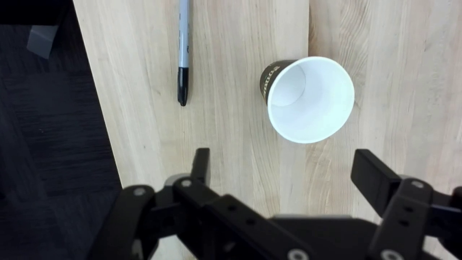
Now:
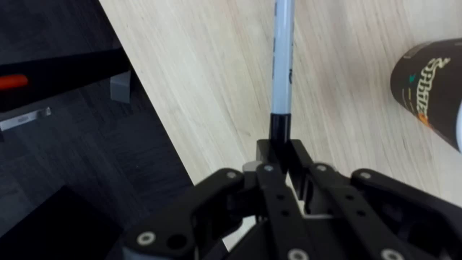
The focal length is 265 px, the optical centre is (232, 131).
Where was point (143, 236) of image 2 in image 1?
on the gripper
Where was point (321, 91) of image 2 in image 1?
[216, 74]
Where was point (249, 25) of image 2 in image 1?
[175, 12]
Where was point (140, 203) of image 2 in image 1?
[34, 170]
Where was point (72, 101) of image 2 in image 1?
out of view
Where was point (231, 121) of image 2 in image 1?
[147, 79]
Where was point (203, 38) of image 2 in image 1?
[139, 10]
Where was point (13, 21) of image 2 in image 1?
out of view
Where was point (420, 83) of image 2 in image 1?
[267, 79]
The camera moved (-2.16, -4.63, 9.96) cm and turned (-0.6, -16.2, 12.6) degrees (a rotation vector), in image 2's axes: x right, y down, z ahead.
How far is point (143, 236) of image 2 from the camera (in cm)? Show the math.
Same point in image 1: it moves with the camera, so can't triangulate
Depth ≈ 8.4 cm
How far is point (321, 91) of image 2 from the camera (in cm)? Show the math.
Same point in image 1: (216, 74)
Lens distortion: small
With the camera's turn undone = (216, 74) rotated by (0.6, 16.2, -12.6) degrees = (279, 67)
Shift in x = 279 - 321 = -42 px
Pixels from centre = 279 - 232 = 47 px
Depth = (focal length × move right - pixels from centre × move ahead) / shift = (265 × (-2.16) - 47 × 9.96) / (-42) = (-572.4 - 468.12) / (-42) = -1040.52 / (-42) = 24.8 cm
